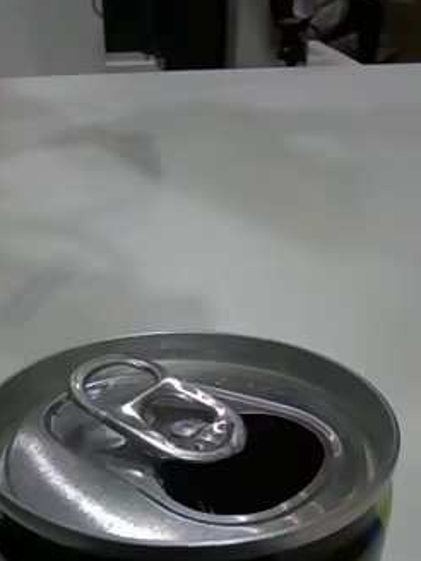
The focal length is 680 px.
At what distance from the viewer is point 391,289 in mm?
340

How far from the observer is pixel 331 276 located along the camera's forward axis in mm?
352

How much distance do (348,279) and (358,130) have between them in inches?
11.14

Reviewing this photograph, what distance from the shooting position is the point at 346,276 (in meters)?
0.353

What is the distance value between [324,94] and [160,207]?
350 millimetres

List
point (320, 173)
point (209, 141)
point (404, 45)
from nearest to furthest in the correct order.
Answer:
point (320, 173)
point (209, 141)
point (404, 45)

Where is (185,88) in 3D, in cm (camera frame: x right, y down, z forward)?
(-2.7, -19.7, 73.4)

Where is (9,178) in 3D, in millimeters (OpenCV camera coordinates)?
(-140, -70, 477)

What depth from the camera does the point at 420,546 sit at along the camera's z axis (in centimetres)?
19.1

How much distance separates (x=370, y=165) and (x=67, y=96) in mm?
327

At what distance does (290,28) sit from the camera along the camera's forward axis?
231.7 cm

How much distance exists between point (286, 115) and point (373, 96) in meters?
0.121

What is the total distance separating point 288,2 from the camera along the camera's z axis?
2.238 metres

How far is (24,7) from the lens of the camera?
2048mm

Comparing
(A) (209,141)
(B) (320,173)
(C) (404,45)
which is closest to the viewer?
(B) (320,173)

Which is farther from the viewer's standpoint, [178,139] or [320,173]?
[178,139]

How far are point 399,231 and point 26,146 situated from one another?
30.2 centimetres

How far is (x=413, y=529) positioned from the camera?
19.8cm

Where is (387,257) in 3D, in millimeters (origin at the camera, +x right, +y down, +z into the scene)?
(96, -11, 376)

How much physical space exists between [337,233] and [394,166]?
0.140m

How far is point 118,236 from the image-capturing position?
391mm
